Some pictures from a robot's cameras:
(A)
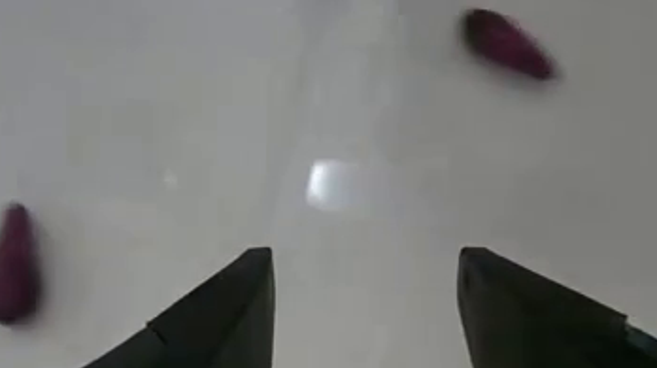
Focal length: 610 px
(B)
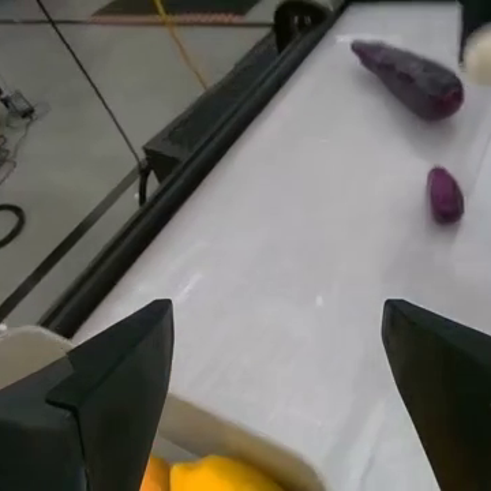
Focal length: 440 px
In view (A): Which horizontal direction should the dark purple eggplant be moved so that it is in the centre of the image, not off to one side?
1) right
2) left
1
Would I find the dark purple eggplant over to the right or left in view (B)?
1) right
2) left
1
